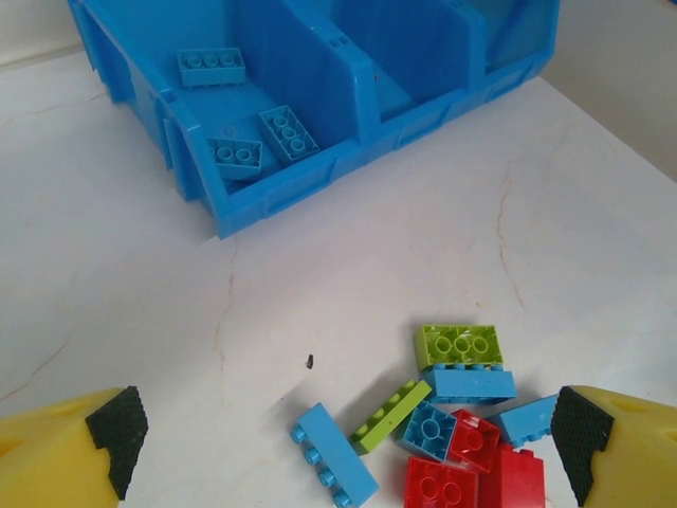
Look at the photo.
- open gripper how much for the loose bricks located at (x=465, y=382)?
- About 2.5 cm
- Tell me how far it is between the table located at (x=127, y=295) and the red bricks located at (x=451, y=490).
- About 26.9 cm
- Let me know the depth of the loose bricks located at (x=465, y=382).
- About 30.0 cm
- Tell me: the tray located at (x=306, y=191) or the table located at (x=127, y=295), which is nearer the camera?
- The table
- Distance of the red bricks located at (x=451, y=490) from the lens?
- About 27.2 cm
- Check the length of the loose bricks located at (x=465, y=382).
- About 6.6 cm
